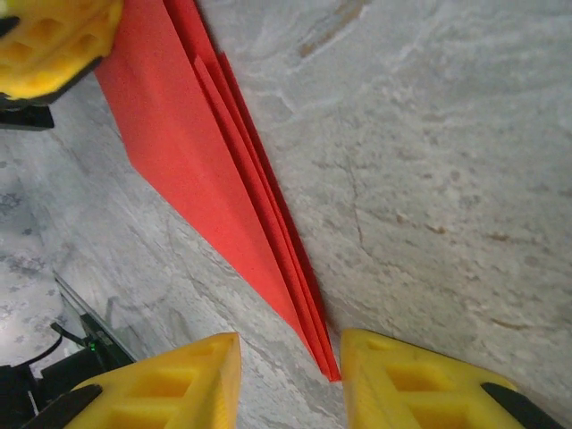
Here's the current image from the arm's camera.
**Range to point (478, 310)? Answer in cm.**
6.6

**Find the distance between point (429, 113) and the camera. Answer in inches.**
2.4

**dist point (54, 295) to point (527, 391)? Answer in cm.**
73.2

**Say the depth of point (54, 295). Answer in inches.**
24.4

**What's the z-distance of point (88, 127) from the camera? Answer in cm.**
20.9

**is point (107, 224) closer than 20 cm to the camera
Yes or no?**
No.

